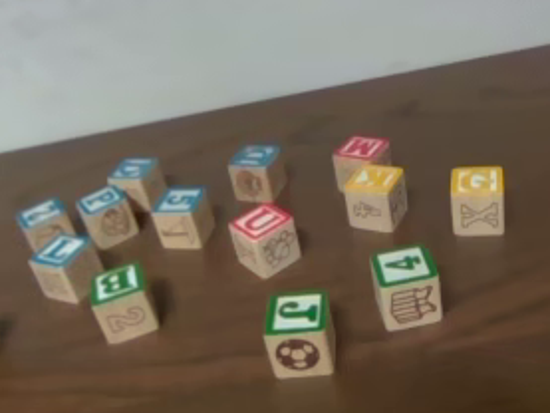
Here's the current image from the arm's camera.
Input: Width of the yellow-faced cube at x=374, y=185 greater than 2 inches?
Output: No.
Input: In this image, is the blue-lettered cube at x=66, y=263 narrower than 0.72 inches?
Output: No.
